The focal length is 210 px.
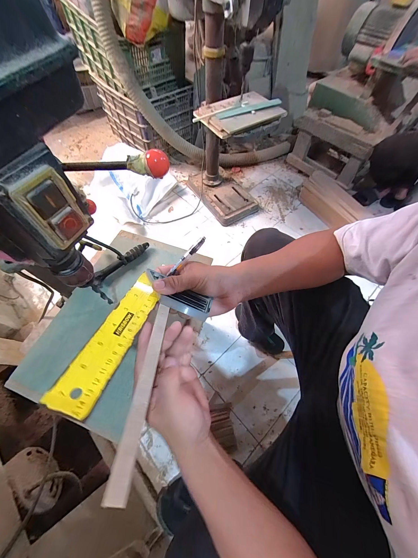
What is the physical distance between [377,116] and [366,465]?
1450mm

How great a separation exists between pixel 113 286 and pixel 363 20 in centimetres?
147.7

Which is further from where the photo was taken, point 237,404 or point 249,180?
point 249,180

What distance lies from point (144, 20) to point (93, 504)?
1785 millimetres

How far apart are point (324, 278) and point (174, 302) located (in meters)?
0.271

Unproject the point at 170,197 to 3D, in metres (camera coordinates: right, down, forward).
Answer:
(-0.237, -0.504, 1.316)

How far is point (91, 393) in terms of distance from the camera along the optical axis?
0.599 ft

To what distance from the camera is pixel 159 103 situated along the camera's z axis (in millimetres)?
1247

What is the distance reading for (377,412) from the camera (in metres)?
0.230

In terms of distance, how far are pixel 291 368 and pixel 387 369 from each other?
0.667m

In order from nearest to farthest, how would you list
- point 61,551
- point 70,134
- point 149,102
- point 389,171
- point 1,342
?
point 61,551, point 1,342, point 389,171, point 149,102, point 70,134

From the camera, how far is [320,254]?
35.8 cm

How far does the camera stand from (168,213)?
1.256 meters

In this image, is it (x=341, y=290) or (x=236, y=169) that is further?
(x=236, y=169)

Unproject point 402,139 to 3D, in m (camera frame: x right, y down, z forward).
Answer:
(0.842, -0.607, 0.924)

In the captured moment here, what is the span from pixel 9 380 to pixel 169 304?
1.067 feet

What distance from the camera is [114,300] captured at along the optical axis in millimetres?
433

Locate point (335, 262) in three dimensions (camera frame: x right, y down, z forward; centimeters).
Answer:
(21.9, -2.8, 36.7)

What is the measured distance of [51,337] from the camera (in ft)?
1.280

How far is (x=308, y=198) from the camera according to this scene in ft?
4.026

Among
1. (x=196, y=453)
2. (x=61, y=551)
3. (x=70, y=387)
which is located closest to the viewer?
(x=70, y=387)

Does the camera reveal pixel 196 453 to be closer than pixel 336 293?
Yes

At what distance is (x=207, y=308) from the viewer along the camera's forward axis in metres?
0.299
